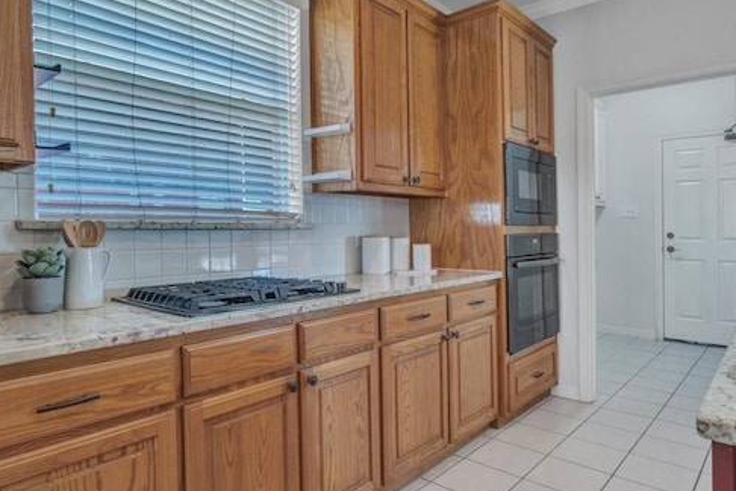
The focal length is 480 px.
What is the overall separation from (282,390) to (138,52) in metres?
1.43

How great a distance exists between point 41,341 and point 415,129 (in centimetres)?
211

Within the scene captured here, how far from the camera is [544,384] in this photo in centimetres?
320

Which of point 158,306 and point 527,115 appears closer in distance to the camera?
point 158,306

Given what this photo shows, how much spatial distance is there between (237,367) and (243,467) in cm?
31

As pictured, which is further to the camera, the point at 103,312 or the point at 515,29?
the point at 515,29

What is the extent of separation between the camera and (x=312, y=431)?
1.70 meters

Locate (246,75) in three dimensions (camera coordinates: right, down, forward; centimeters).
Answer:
(-58, -81, 226)

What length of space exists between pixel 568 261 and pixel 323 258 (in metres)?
1.76

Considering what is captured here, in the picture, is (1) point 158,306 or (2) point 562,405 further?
(2) point 562,405

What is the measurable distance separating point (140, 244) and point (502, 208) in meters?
1.89

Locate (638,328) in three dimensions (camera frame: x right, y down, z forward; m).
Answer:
(2.71, 0.83, 4.97)

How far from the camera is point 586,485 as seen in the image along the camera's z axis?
2196 millimetres

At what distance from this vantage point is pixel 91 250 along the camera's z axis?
1.55 meters

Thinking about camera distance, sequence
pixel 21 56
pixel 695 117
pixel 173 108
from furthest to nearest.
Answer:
pixel 695 117, pixel 173 108, pixel 21 56

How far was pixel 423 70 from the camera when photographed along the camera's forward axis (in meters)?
2.78

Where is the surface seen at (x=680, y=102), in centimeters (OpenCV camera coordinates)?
(298, -137, 473)

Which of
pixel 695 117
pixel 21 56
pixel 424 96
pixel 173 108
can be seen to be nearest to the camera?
pixel 21 56

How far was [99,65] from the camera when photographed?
5.83 feet

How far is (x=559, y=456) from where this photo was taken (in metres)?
2.47

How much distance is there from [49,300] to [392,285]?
1.32 m

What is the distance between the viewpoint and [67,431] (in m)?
1.10

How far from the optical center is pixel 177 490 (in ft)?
4.29
